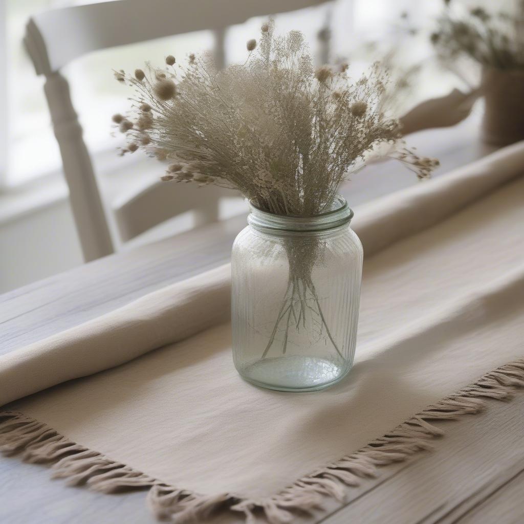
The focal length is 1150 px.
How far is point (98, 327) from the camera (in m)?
1.064
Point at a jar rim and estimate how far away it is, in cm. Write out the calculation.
Position in the image: (303, 222)
Endpoints: (248, 222), (352, 215)
Size in the image = √((352 − 248)² + (222 − 215)²) = 104 px
True size ≈ 8.8 cm
Depth = focal length × true size / size in the image = 1150 × 8.8 / 104 = 97.3 cm
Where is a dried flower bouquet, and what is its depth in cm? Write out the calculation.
Position in the image: (265, 138)
Endpoints: (121, 70), (428, 175)
Size in the image = √((428 − 121)² + (175 − 70)²) = 324 px
True size ≈ 26.8 cm
Depth = focal length × true size / size in the image = 1150 × 26.8 / 324 = 95.1 cm
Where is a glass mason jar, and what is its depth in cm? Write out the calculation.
Position in the image: (296, 298)
Endpoints: (286, 389), (305, 218)
Size in the image = √((305 − 286)² + (389 − 218)²) = 172 px
True size ≈ 15.3 cm
Depth = focal length × true size / size in the image = 1150 × 15.3 / 172 = 102.3 cm
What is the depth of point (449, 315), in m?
1.133
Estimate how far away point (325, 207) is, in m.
0.985
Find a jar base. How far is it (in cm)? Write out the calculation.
Position in the image: (293, 373)
Endpoints: (240, 373), (346, 373)
Size in the image = 346 − 240 = 106 px
True size ≈ 9.5 cm
Depth = focal length × true size / size in the image = 1150 × 9.5 / 106 = 103.1 cm
